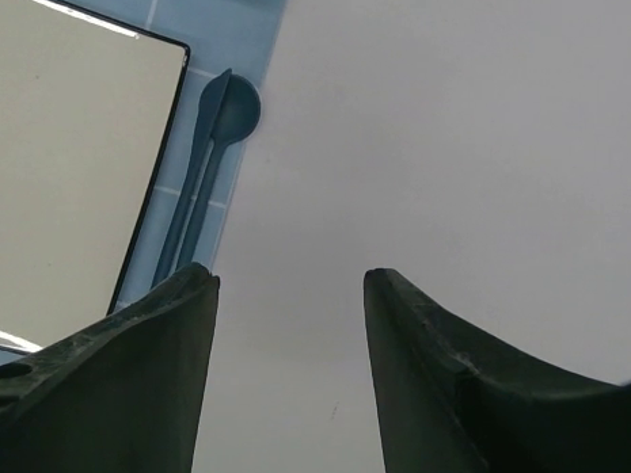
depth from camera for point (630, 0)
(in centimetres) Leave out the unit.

42.7

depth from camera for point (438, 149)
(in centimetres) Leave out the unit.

40.0

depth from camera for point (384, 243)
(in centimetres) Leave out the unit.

39.9

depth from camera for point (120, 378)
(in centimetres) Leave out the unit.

7.5

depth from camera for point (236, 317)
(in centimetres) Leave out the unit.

37.6

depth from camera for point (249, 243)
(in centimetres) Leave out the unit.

37.1

